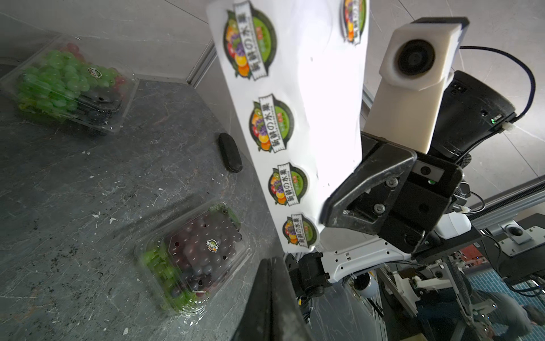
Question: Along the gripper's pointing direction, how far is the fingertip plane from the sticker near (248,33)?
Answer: roughly 0.012 meters

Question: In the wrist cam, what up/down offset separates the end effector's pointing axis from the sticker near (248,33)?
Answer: up by 0.095 meters

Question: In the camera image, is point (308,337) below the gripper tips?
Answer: yes

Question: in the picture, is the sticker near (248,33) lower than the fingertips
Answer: no

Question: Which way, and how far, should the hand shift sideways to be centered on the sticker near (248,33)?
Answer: left by 0.008 meters

